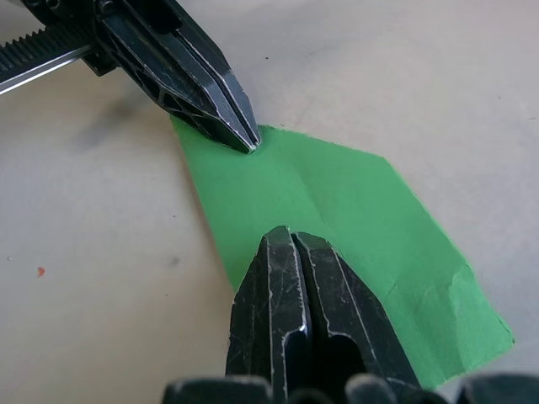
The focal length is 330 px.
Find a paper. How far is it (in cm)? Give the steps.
Pixel: (339, 194)
Opposite edges: (187, 160), (508, 327)
Apparent size = √((508 - 187)² + (327 - 160)²) = 362 px
Real size ≈ 11.7 cm
Distance = focal length × real size / apparent size = 330 × 11.7 / 362 = 10.7 cm
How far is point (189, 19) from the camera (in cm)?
12.2
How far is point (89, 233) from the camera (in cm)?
11.8
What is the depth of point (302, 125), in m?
0.132
